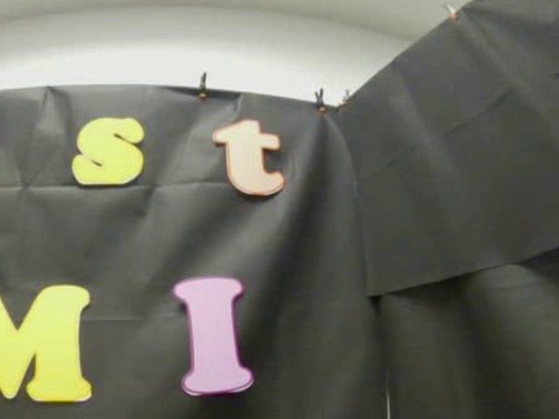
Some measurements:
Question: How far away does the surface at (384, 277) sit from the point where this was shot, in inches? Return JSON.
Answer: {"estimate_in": 38.3}

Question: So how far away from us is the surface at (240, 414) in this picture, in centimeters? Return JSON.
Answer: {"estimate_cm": 77.5}

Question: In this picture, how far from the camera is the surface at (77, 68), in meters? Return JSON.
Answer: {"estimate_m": 1.327}

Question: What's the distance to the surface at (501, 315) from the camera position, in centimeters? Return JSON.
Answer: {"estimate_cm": 66.8}

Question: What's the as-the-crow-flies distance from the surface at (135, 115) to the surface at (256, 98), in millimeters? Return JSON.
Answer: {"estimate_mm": 400}

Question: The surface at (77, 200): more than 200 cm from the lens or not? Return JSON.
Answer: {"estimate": false}

